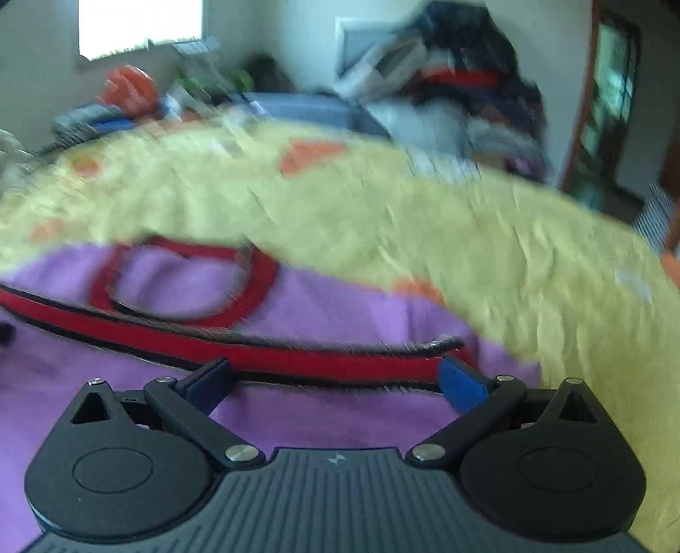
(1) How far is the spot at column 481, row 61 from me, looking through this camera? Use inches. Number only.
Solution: 46.4
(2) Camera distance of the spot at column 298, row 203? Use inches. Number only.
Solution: 12.1
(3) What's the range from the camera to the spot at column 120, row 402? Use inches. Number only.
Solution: 2.7
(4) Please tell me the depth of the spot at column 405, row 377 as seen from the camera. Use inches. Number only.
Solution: 5.7
